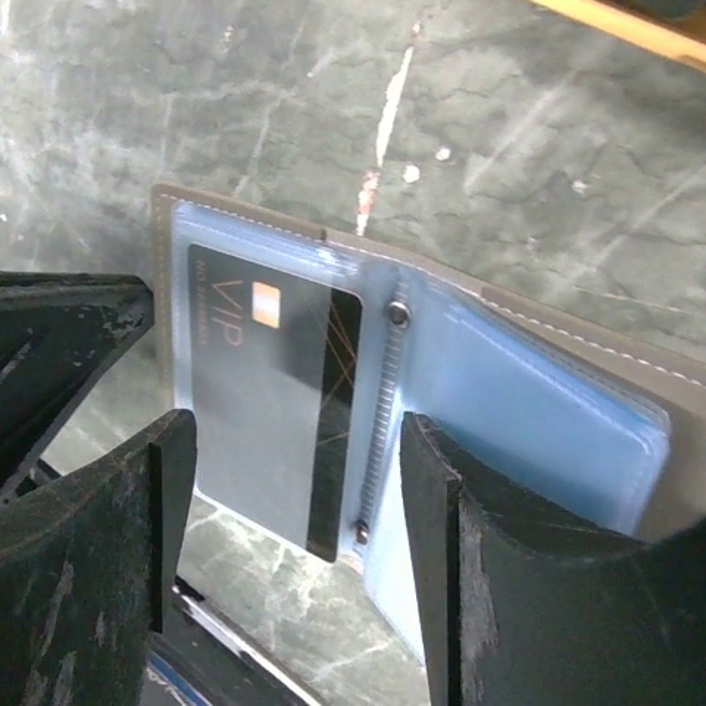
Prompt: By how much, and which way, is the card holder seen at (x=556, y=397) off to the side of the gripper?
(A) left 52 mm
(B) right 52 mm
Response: (B)

